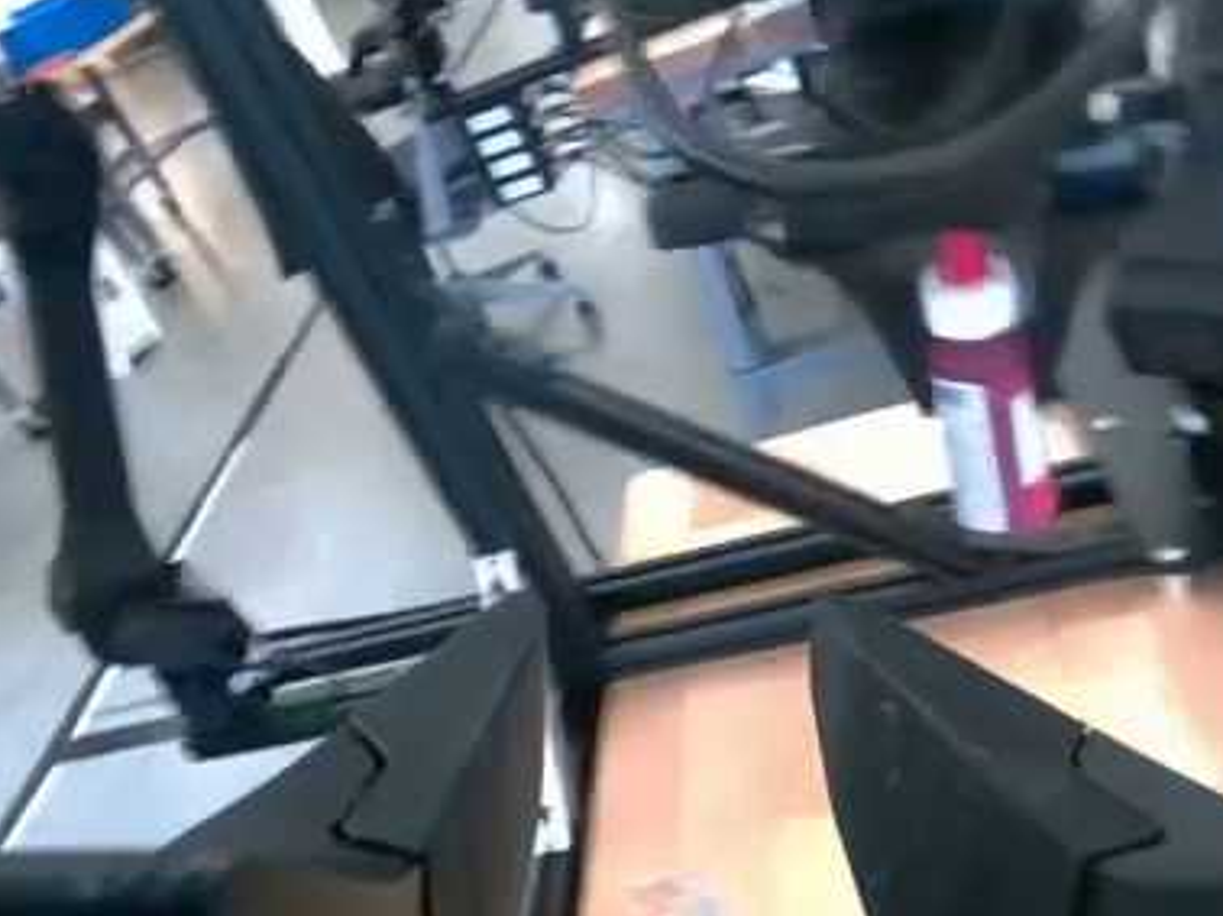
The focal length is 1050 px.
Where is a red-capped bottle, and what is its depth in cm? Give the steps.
Location: (972, 292)
Edge pixels: (936, 391), (1032, 376)
Apparent size = √((1032 - 936)² + (391 - 376)²) = 97 px
Actual size ≈ 2.9 cm
Depth = focal length · actual size / apparent size = 1050 · 2.9 / 97 = 31.4 cm
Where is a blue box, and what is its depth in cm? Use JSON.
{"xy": [72, 17], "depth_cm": 445.6}
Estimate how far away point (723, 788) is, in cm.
51.7
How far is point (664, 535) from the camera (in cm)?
68.4
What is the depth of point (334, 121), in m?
0.45
